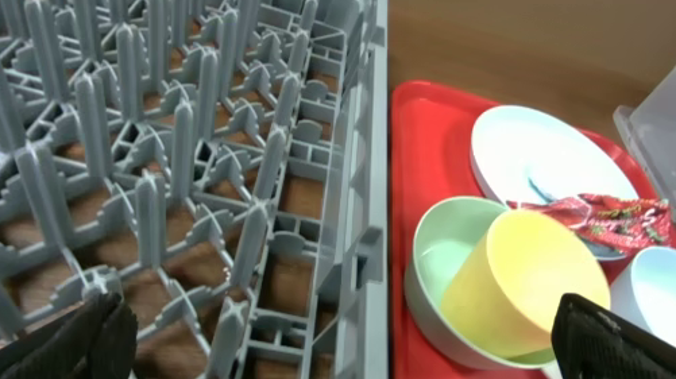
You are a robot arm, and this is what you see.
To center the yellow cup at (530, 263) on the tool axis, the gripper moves 0.106 metres right and 0.088 metres down.
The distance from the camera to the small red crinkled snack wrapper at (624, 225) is 0.376 metres.
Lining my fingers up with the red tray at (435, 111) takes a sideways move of 0.095 metres right.
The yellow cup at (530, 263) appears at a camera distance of 0.247 metres.
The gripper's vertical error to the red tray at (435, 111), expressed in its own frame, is 0.083 metres down.
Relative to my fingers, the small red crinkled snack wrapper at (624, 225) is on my right.
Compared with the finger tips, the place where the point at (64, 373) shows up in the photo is lower.
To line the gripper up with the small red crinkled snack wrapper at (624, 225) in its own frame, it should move 0.242 metres right and 0.143 metres down.
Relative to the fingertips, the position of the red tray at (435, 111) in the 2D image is higher.
